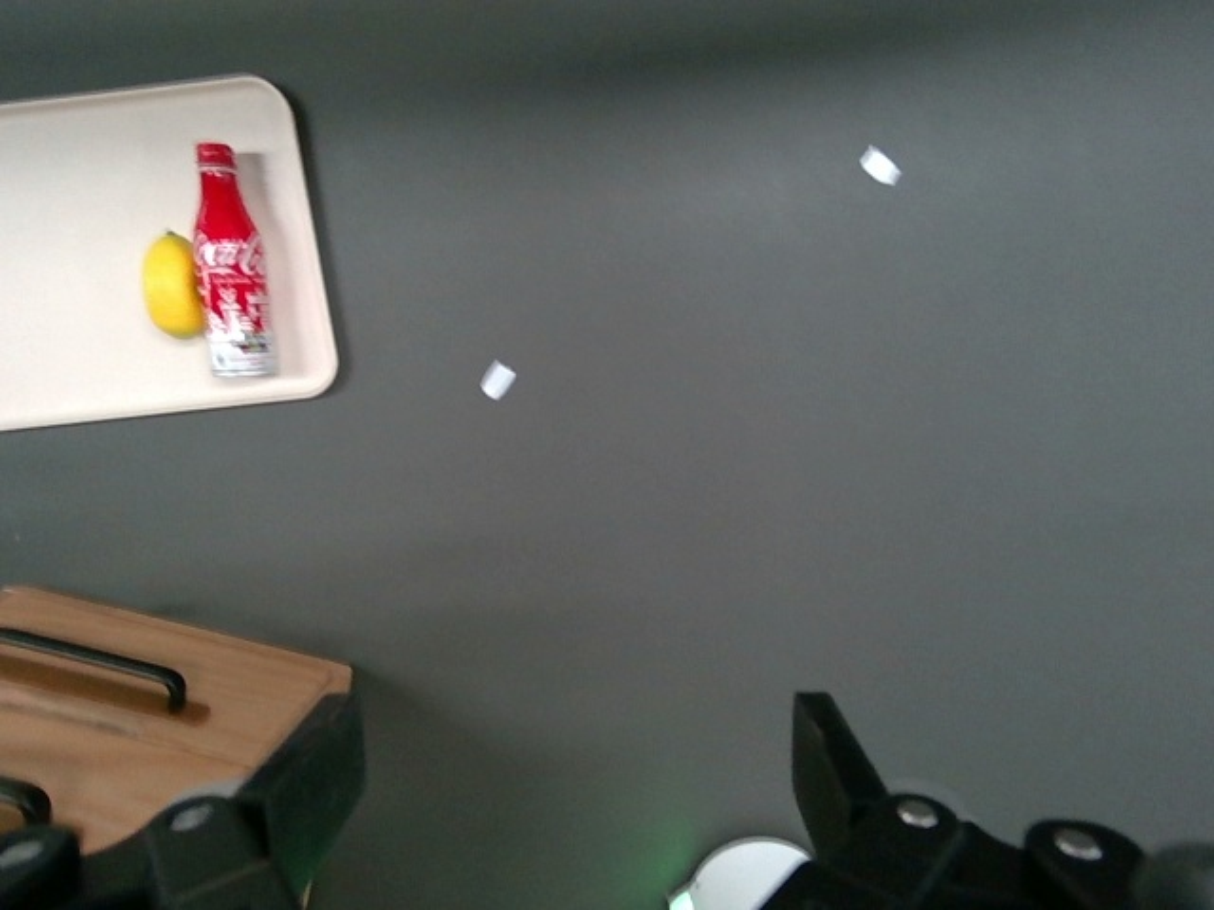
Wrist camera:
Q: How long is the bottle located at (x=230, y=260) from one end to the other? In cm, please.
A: 19.1
